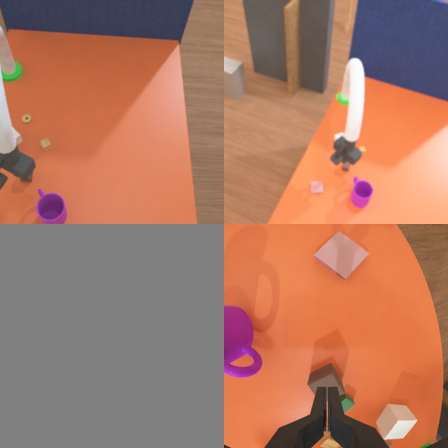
* **the tile at [341, 255] left or right of hand:** Right.
* **L/R offset from the fingertips to the block at [346, 402]:** Right by 0.026 m.
* **the cube at [325, 379] ahead of fingertips along the tool axis:** 0.048 m.
